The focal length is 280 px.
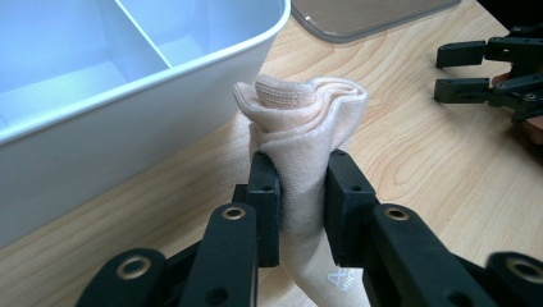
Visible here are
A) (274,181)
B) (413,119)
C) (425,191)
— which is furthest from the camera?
(413,119)

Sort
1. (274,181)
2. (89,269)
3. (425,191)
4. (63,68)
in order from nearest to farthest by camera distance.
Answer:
(274,181)
(89,269)
(63,68)
(425,191)

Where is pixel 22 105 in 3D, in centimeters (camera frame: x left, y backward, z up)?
(12.5, -13.8, 2.4)

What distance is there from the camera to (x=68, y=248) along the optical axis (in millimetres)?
122

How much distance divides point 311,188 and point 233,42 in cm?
11.6

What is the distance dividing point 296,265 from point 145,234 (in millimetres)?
80

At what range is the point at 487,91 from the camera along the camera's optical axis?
0.23 meters

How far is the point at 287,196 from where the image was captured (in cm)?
8.7

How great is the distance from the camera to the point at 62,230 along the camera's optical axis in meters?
0.12

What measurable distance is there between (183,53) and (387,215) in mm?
170

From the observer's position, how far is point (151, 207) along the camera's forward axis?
0.14 meters

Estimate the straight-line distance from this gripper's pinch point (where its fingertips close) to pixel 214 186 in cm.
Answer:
6.1

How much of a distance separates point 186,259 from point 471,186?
0.816ft

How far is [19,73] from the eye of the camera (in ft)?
0.44

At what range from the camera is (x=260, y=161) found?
9.1 centimetres

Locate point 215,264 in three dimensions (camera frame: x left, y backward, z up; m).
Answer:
(0.011, -0.054, -0.021)

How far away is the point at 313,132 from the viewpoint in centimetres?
8.3

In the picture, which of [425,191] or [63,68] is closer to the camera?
[63,68]

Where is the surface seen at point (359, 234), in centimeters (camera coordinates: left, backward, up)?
(-2.4, -7.6, -2.2)

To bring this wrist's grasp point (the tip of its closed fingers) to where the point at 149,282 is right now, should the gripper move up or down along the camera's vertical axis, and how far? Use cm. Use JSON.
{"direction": "down", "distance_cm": 1.7}

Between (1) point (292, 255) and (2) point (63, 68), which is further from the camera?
(2) point (63, 68)

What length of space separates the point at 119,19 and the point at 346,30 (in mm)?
205

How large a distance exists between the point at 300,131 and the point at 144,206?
9.7 cm

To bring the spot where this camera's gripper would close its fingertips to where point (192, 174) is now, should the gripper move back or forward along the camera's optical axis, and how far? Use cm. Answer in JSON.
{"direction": "forward", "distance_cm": 4.2}

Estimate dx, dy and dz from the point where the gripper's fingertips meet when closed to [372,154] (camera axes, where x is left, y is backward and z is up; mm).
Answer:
(-65, -93, 7)

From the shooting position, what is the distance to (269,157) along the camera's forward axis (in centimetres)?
9.2

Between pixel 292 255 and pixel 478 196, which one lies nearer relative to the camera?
pixel 292 255
